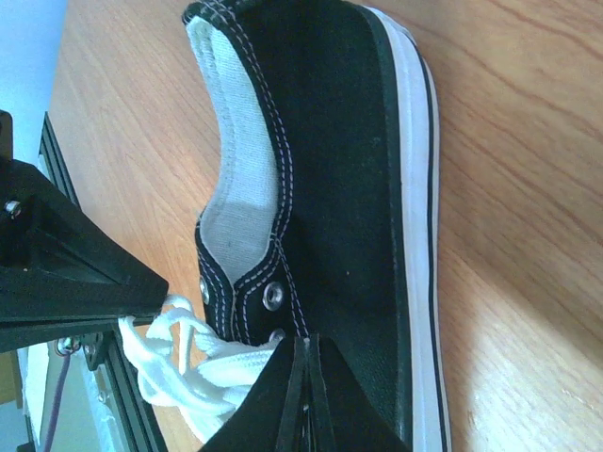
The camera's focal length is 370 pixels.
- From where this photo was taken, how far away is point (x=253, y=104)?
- Around 5 inches
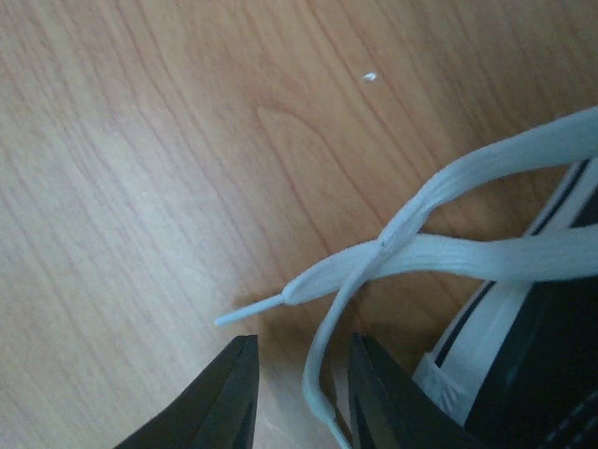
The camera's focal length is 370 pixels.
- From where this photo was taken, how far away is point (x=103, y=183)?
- Around 4 inches
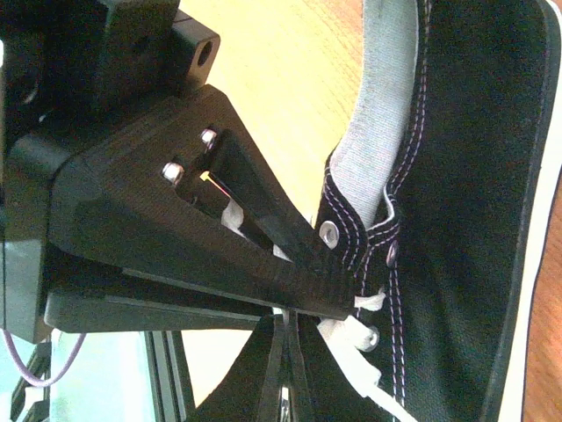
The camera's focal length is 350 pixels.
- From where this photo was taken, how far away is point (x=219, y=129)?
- Around 4 inches
